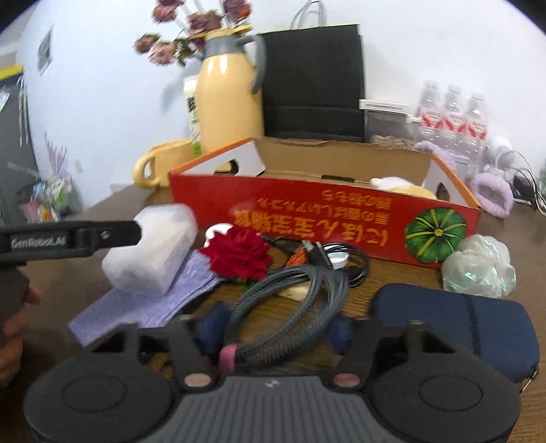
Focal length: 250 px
the spot at (425, 283) distance from lens: 0.198 m
3D dist the spot at (282, 44) to the spot at (403, 107): 0.317 m
3D distance between the spot at (479, 265) and the spot at (428, 241): 0.058 m
